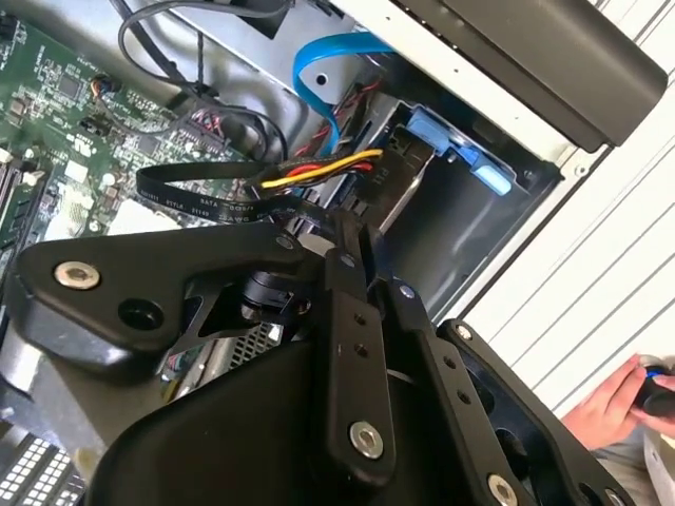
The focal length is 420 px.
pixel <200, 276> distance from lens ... 3.4 inches.
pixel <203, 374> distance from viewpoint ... 11.0 inches.
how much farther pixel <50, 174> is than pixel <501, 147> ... 5.2 inches.
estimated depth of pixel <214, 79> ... 11.1 inches.
